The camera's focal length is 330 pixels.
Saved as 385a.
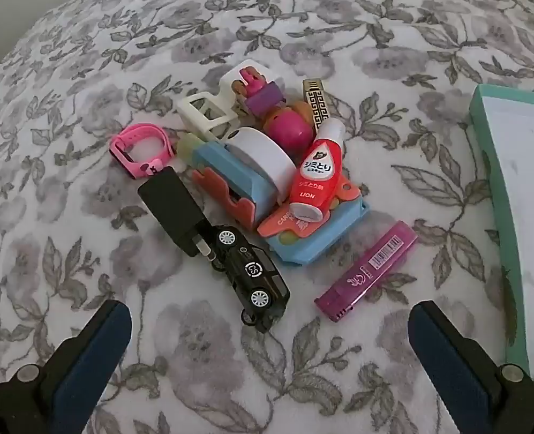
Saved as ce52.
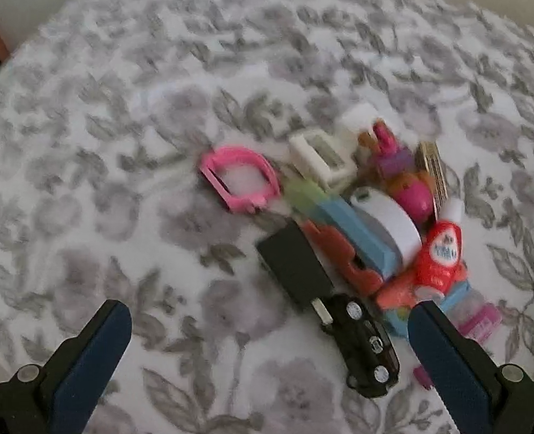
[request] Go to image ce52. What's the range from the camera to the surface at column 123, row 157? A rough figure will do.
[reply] approx. 36 cm
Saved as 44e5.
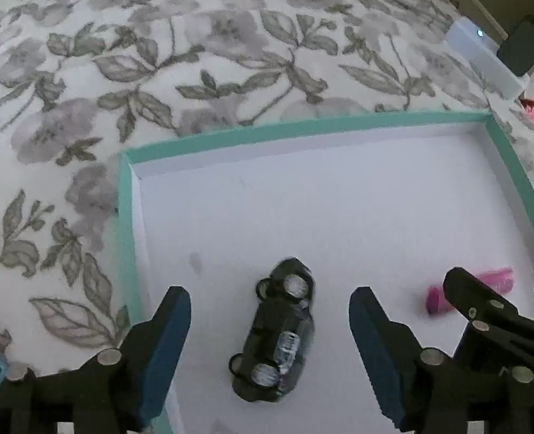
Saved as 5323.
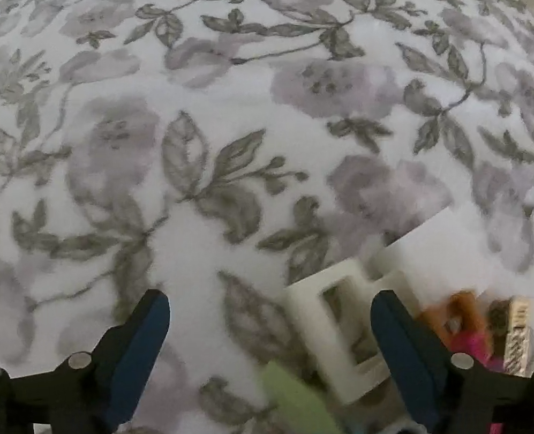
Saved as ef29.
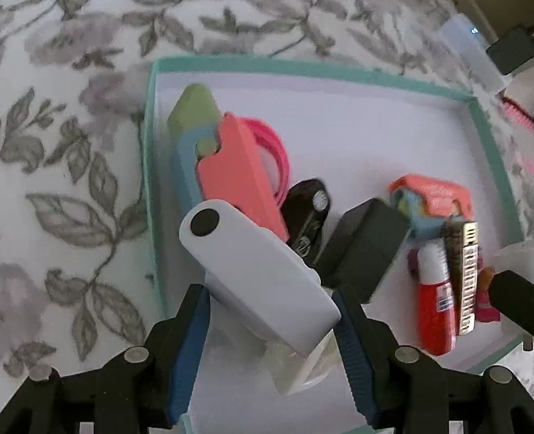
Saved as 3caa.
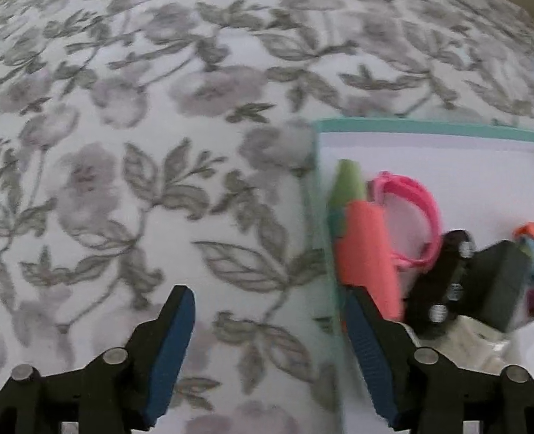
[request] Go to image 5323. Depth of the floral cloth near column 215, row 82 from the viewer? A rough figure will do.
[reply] approx. 18 cm
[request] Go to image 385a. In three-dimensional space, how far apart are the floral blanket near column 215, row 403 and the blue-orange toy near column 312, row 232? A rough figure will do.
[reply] approx. 13 cm
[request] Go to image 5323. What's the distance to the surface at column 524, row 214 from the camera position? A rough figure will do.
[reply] approx. 15 cm
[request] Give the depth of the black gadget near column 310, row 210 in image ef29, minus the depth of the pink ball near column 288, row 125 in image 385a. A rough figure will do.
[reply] -6 cm
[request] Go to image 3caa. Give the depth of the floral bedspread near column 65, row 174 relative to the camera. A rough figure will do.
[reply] approx. 22 cm
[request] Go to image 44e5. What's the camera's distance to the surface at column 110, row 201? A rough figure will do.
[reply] approx. 19 cm
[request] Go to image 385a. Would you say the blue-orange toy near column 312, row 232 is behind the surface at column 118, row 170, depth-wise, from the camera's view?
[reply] no
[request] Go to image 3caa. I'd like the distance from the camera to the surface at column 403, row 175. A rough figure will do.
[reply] approx. 22 cm
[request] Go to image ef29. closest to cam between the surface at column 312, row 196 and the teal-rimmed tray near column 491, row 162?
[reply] the surface at column 312, row 196
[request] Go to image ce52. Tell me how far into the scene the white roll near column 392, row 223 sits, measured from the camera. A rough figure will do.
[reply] approx. 21 cm
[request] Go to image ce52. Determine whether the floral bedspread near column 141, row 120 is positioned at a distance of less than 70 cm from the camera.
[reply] yes
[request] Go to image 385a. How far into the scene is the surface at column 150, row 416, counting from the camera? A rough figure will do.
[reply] approx. 19 cm
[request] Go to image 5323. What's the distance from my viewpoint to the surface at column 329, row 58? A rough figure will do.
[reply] approx. 19 cm
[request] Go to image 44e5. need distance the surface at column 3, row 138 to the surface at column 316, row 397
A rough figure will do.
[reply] approx. 29 cm
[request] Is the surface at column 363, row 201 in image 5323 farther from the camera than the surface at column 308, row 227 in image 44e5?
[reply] no
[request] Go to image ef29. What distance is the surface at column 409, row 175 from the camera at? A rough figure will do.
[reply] approx. 21 cm
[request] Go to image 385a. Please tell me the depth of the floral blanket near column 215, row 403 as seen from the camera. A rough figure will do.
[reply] approx. 19 cm
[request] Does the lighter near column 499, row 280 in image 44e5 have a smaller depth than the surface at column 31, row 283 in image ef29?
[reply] no
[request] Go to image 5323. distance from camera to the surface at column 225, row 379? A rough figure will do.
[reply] approx. 13 cm
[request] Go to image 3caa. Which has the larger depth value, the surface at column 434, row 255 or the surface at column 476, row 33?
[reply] the surface at column 476, row 33
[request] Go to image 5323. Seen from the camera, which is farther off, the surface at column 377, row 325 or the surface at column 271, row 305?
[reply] the surface at column 271, row 305
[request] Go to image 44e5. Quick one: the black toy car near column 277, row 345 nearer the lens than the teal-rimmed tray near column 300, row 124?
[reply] yes
